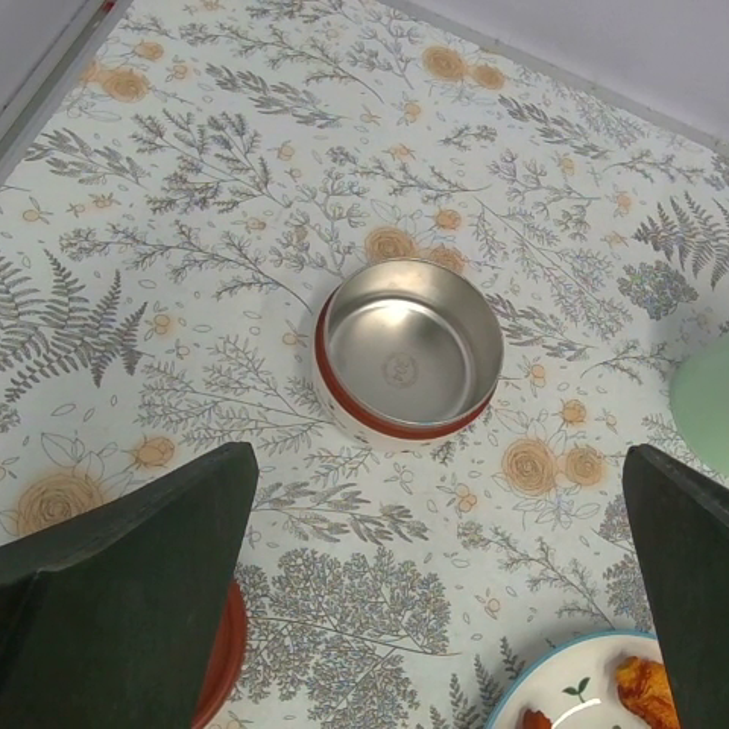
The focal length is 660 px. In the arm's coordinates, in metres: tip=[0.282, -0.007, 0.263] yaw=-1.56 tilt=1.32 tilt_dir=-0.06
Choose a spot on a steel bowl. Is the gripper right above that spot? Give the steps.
Steel bowl: pixel (407, 348)
Where the gripper would land: (318, 585)
Error right in the image: about 0.046 m
Error up in the image: about 0.154 m
Image right, in the arm's axes = (cos(yaw), sin(yaw)) = (cos(-1.56), sin(-1.56)) = (0.011, -1.000)
Image up, in the arm's axes = (-sin(yaw), cos(yaw)) = (1.000, 0.011)
Move = error right * image right + error up * image up = 0.046 * (0.011, -1.000) + 0.154 * (1.000, 0.011) = (0.155, -0.044) m
Target = tip + move = (0.282, -0.007) + (0.155, -0.044) = (0.437, -0.051) m
Length of the move = sqrt(0.155^2 + (-0.044)^2) = 0.161 m
Lined up (within 0.02 m)? 0.161 >= 0.02, so no
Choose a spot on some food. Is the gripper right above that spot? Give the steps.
Food: pixel (646, 697)
Where the gripper would land: (318, 585)
Error right in the image: about 0.187 m
Error up in the image: about -0.058 m
Image right, in the arm's axes = (cos(yaw), sin(yaw)) = (cos(-1.56), sin(-1.56)) = (0.011, -1.000)
Image up, in the arm's axes = (-sin(yaw), cos(yaw)) = (1.000, 0.011)
Move = error right * image right + error up * image up = 0.187 * (0.011, -1.000) + (-0.058) * (1.000, 0.011) = (-0.056, -0.188) m
Target = tip + move = (0.282, -0.007) + (-0.056, -0.188) = (0.226, -0.195) m
Length of the move = sqrt((-0.056)^2 + (-0.188)^2) = 0.196 m
Lined up (within 0.02 m)? 0.196 >= 0.02, so no
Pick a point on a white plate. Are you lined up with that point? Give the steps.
White plate: pixel (565, 687)
Where the gripper would land: (318, 585)
Error right in the image: about 0.146 m
Error up in the image: about -0.053 m
Image right, in the arm's axes = (cos(yaw), sin(yaw)) = (cos(-1.56), sin(-1.56)) = (0.011, -1.000)
Image up, in the arm's axes = (-sin(yaw), cos(yaw)) = (1.000, 0.011)
Move = error right * image right + error up * image up = 0.146 * (0.011, -1.000) + (-0.053) * (1.000, 0.011) = (-0.051, -0.147) m
Target = tip + move = (0.282, -0.007) + (-0.051, -0.147) = (0.231, -0.154) m
Length of the move = sqrt((-0.051)^2 + (-0.147)^2) = 0.156 m
Lined up (within 0.02 m)? 0.156 >= 0.02, so no
